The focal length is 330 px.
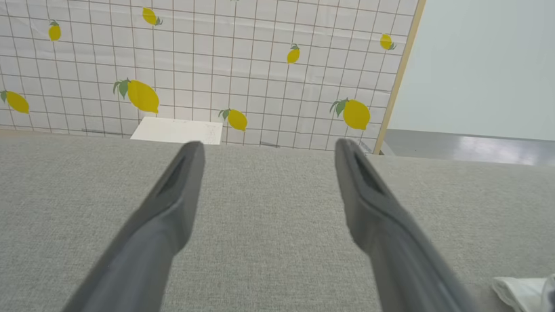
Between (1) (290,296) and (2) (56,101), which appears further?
(2) (56,101)

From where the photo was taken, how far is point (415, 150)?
115.0 centimetres

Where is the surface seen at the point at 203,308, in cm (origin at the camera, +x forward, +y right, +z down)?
(22.3, -4.9, 9.9)

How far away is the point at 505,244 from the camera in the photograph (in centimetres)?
31.7

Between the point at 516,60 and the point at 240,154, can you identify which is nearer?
the point at 240,154

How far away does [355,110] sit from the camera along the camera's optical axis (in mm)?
893

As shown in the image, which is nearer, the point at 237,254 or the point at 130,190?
the point at 237,254

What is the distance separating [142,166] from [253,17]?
1.712ft

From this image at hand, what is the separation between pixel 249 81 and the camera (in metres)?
0.826

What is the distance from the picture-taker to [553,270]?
29.9 centimetres

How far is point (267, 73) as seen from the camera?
2.683 feet

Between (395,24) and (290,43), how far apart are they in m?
0.250

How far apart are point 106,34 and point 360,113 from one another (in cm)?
66.2

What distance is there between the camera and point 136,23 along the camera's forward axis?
0.726 m

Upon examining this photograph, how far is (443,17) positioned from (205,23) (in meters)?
0.670

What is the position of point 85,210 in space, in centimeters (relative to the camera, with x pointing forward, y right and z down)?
(28.1, -16.6, 4.7)

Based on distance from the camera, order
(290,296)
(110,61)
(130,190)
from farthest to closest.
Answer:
(110,61), (130,190), (290,296)

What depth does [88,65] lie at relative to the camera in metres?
0.768

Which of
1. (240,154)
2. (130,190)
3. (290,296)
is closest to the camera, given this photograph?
(290,296)

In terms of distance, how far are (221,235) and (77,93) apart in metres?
0.737

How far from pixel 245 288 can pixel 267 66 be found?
0.650 metres

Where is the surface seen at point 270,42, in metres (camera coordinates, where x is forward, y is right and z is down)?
(0.777, -0.019, -0.271)

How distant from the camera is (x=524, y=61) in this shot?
40.78 inches
